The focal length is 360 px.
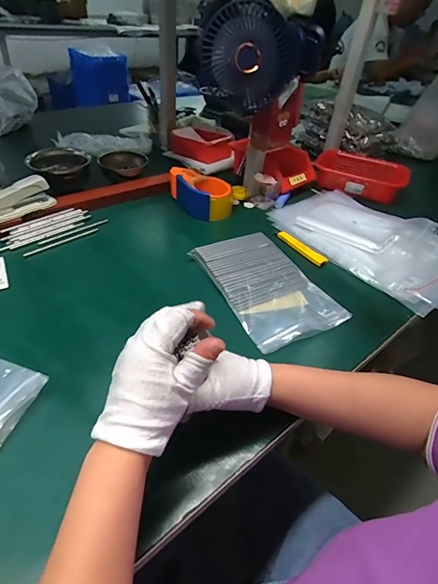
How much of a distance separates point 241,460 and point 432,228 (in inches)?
21.10

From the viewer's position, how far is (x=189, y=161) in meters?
0.919

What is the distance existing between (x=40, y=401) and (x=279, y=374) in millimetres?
263

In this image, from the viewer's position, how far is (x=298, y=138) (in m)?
1.065

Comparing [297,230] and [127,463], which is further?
[297,230]

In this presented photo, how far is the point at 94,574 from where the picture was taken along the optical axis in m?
0.236

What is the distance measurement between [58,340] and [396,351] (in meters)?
0.918

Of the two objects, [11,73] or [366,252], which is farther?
[11,73]

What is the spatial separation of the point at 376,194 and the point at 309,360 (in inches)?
17.88

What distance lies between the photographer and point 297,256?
0.671 metres

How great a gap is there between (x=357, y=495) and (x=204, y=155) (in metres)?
0.795

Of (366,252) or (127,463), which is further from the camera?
(366,252)

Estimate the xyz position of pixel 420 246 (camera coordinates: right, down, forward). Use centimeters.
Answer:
(36.0, -8.2, 64.8)

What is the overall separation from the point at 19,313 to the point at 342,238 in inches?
21.51

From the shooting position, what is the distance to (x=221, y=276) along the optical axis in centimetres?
58.3

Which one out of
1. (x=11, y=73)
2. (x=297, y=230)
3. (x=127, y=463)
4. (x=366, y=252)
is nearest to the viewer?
(x=127, y=463)

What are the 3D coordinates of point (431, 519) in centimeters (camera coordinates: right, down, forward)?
(16.4, 17.5, 28.2)

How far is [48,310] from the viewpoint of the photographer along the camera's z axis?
20.34 inches

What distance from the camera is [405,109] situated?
1541 mm

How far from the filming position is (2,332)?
1.576 feet

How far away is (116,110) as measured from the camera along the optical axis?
4.013ft

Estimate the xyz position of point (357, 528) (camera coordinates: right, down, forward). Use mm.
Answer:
(122, 208, 323)

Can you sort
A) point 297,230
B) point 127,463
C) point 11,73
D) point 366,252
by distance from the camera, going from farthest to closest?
1. point 11,73
2. point 297,230
3. point 366,252
4. point 127,463
